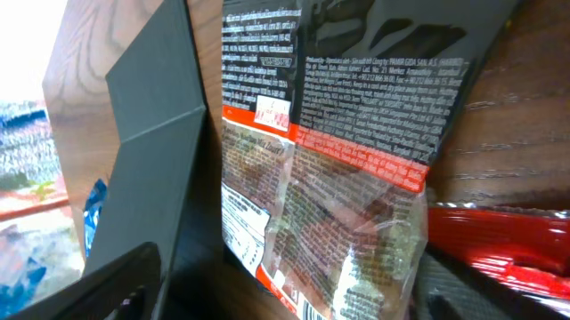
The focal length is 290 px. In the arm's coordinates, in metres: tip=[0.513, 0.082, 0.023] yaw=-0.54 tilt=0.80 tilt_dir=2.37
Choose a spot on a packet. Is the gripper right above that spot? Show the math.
Packet: pixel (349, 71)
Going straight down, the gripper lands at: (301, 252)
Gap right in the picture ~ 0.007 m
Gap up in the picture ~ 0.062 m
Picture right, in the arm's axes = (cos(yaw), sin(yaw)) = (cos(-0.54), sin(-0.54)) = (0.858, -0.514)
Picture up, in the arm's axes = (-sin(yaw), cos(yaw)) = (0.514, 0.858)
Move = gap right * picture right + gap up * picture up = 0.007 * (0.858, -0.514) + 0.062 * (0.514, 0.858) = (0.038, 0.050) m
Target = tip + move = (0.513, 0.082) + (0.038, 0.050) = (0.551, 0.132) m
Length of the move = sqrt(0.038**2 + 0.050**2) = 0.063 m
Lined up (within 0.02 m)? 0.063 >= 0.02, so no
